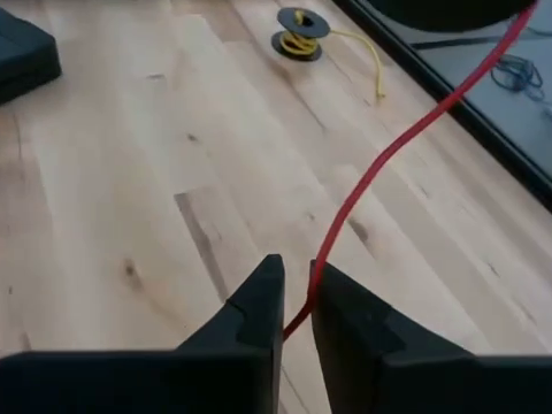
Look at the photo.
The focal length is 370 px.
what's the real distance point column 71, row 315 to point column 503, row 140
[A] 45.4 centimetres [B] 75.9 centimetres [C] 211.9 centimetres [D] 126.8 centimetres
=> A
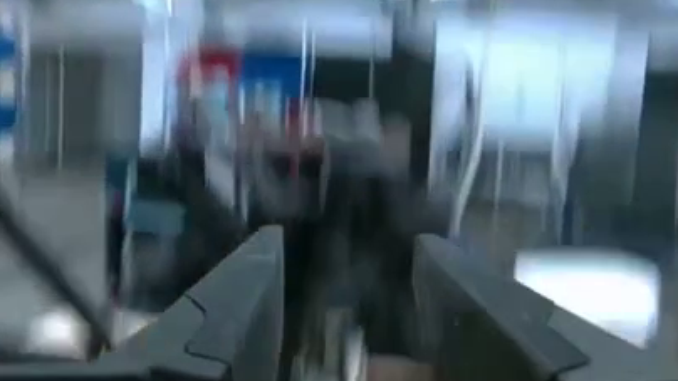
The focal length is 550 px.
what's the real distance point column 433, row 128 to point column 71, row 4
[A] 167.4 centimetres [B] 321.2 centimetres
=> B
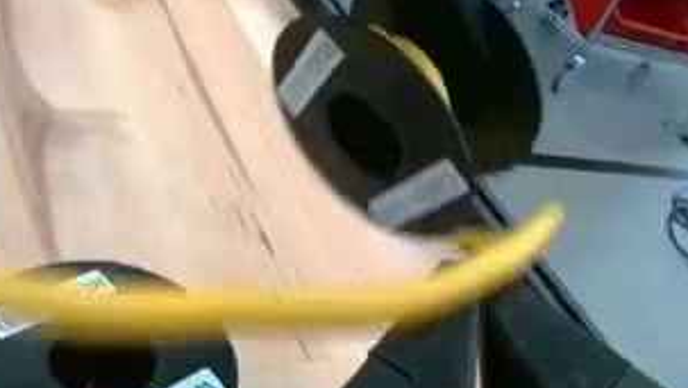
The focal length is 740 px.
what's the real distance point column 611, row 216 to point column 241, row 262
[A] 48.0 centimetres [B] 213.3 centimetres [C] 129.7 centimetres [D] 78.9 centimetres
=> B
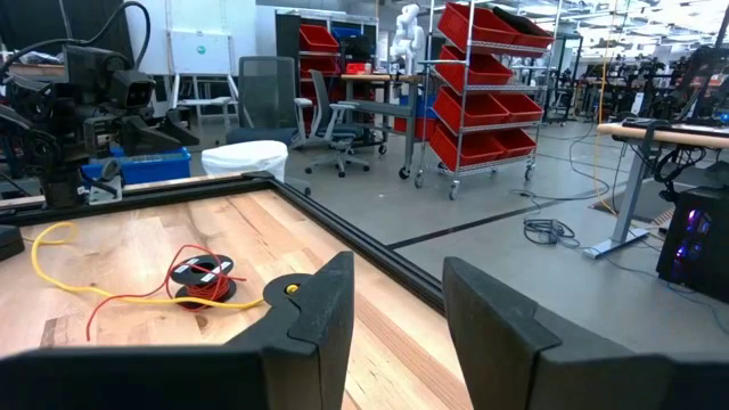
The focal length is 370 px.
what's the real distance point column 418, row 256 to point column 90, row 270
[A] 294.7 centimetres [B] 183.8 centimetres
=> B
